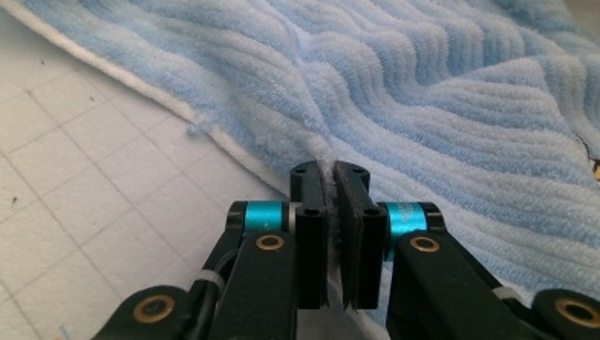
the spot at pixel (159, 270) depth - 10 cm
measured distance the towel near (430, 106) to the spot at pixel (159, 270) - 12 cm
the towel near (430, 106) range from camera - 15 cm
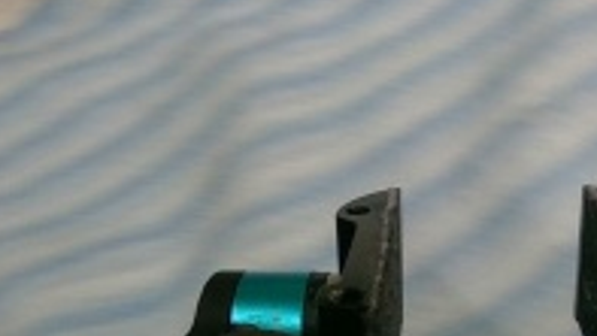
the towel near (540, 56) depth - 19 cm
measured distance the towel near (540, 56) to the spot at pixel (413, 243) - 7 cm
the spot at pixel (189, 313) range from camera - 16 cm
